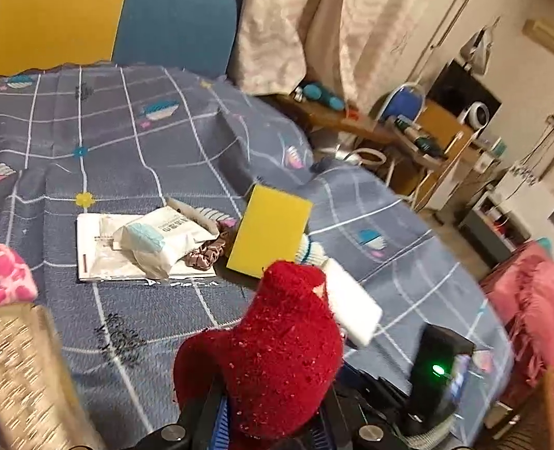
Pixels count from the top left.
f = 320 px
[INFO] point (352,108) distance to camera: 1.341 m.
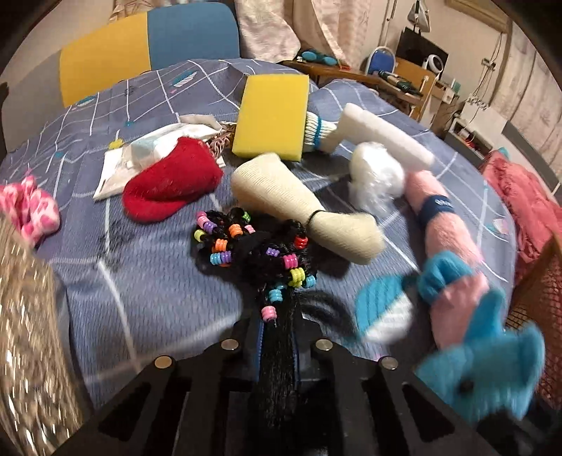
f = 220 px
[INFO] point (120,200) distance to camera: 0.171 m.
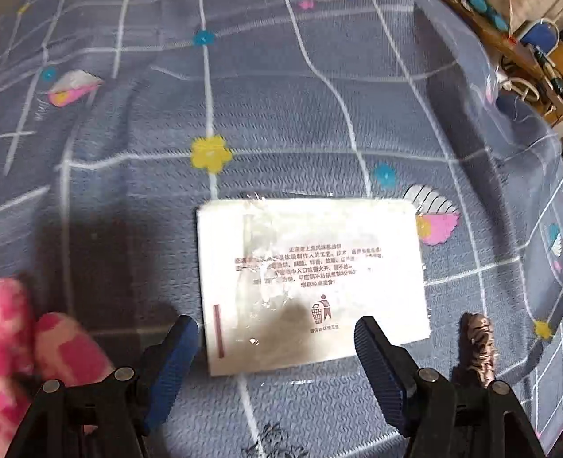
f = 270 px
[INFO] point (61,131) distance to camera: 0.144 m.
